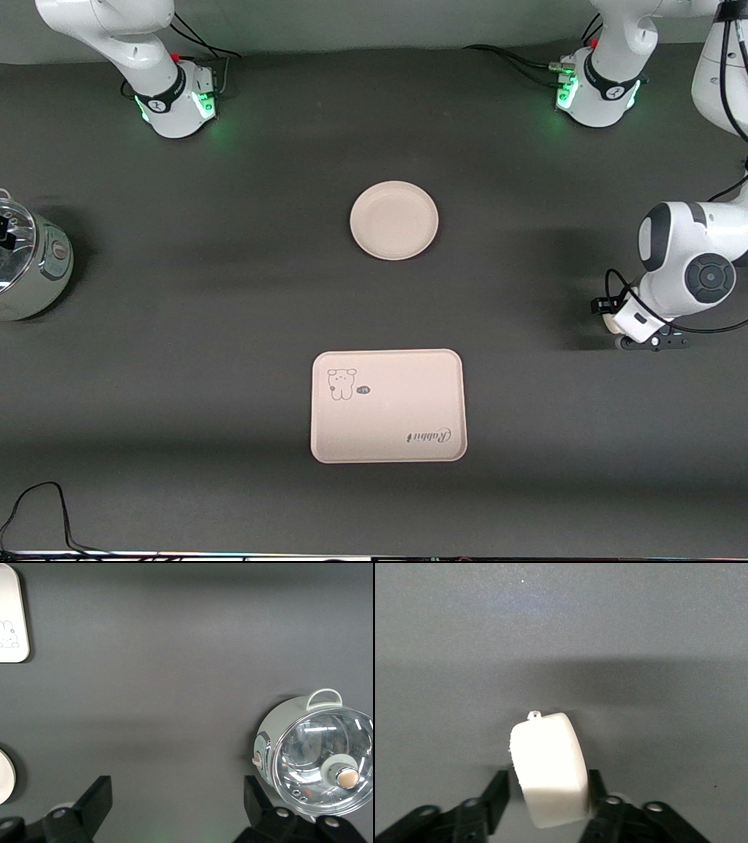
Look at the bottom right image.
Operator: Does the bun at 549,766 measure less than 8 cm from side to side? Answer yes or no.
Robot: Yes
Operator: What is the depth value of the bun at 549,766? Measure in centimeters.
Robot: 12.8 cm
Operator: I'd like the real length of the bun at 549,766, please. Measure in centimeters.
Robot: 6.9 cm
